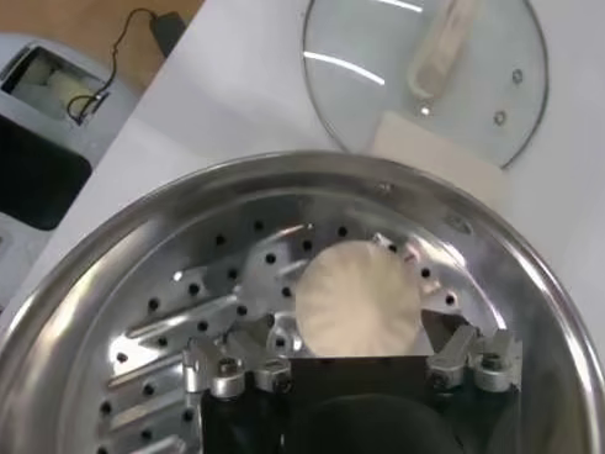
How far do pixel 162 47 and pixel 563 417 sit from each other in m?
1.295

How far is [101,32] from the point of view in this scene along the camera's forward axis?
1.170 m

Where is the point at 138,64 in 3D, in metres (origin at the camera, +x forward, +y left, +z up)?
(1.173, 0.452, 0.449)

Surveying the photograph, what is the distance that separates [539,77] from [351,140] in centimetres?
24.3

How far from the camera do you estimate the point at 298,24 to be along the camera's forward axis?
0.438m

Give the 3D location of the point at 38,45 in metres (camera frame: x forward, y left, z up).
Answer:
(0.974, 0.593, 0.411)

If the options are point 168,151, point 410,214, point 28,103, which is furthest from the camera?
point 28,103

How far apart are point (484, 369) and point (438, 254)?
0.125m

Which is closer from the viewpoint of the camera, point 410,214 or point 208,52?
point 410,214

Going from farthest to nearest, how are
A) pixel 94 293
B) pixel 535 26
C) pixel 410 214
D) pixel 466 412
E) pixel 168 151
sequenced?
1. pixel 535 26
2. pixel 168 151
3. pixel 410 214
4. pixel 94 293
5. pixel 466 412

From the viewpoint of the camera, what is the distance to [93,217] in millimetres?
399

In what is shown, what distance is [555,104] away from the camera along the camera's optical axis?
455mm

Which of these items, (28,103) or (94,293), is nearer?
(94,293)

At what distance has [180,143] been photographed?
413 mm

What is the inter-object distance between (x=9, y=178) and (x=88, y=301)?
722 millimetres

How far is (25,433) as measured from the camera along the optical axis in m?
0.205

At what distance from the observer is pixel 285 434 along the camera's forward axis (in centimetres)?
12.8

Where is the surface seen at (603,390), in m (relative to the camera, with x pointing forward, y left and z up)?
(0.194, -0.156, -0.085)

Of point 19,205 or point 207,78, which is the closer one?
point 207,78

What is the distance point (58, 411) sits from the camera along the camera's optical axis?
226 mm

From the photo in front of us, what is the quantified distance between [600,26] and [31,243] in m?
1.051

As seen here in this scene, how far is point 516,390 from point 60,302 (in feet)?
0.678

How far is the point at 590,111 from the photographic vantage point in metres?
0.459
